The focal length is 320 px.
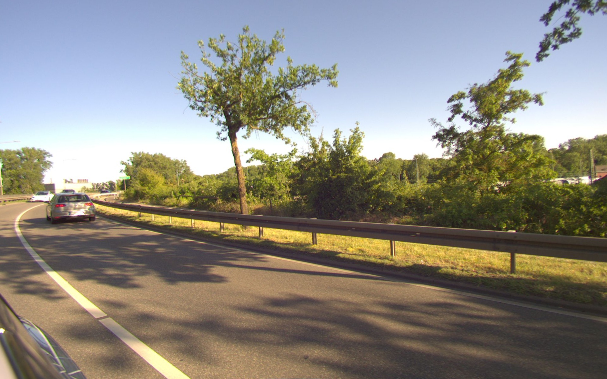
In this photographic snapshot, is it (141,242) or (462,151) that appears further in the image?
(462,151)

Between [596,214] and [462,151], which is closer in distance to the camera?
[596,214]

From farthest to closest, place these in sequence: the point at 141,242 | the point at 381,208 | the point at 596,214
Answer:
1. the point at 381,208
2. the point at 141,242
3. the point at 596,214

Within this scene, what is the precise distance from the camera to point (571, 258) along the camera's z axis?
414cm

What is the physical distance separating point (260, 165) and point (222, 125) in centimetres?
655

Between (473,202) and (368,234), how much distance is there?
5.93m

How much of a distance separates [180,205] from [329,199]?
43.3 ft

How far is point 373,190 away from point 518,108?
288 inches

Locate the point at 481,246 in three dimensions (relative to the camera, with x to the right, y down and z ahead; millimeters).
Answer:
(2798, 868, 4819)

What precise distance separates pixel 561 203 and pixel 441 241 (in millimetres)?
4547

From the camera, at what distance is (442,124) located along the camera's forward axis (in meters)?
14.4

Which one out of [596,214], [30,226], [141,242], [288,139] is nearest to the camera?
[596,214]

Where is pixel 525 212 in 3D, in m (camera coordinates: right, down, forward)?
(5.63, 0.58, 7.84)

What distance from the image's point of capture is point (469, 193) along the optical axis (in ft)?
33.3

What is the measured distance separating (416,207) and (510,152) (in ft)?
22.3

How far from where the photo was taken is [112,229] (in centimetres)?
1340

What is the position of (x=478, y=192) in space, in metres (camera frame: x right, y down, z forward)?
(6.15, 0.12, 10.80)

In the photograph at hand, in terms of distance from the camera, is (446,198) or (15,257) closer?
(15,257)

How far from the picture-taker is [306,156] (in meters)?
18.3

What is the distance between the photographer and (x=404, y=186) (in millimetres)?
11361

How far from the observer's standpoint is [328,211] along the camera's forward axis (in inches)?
465

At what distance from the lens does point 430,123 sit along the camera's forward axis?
1432 centimetres

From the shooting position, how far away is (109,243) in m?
9.59
